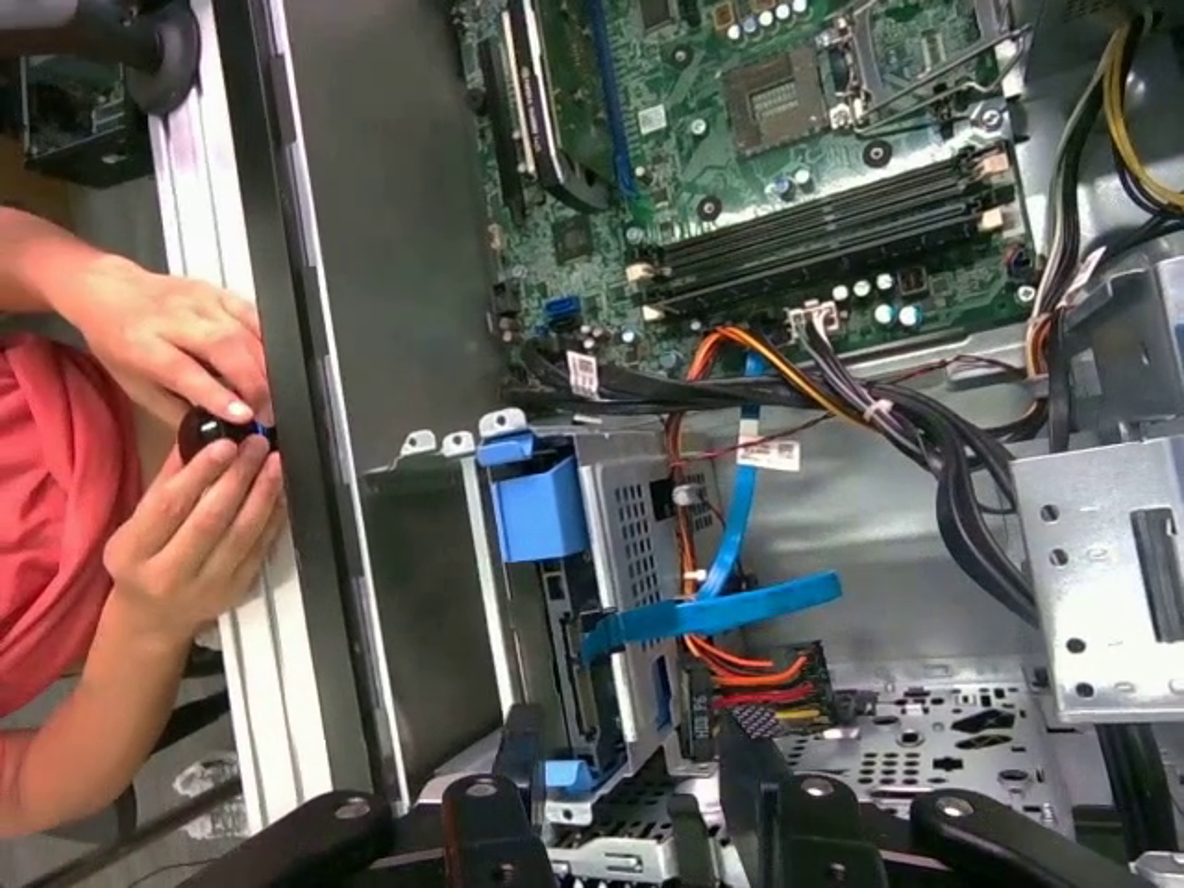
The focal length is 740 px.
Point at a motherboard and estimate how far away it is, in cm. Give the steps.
Position in the image: (759, 165)
Endpoints: (485, 187), (1016, 187)
Apparent span = 1016 - 485 = 531 px
True span ≈ 25.4 cm
Distance from the camera = focal length · true span / apparent span = 740 · 25.4 / 531 = 35.4 cm
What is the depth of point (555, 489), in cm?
22.9
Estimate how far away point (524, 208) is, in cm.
38.7
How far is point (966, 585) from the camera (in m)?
0.319
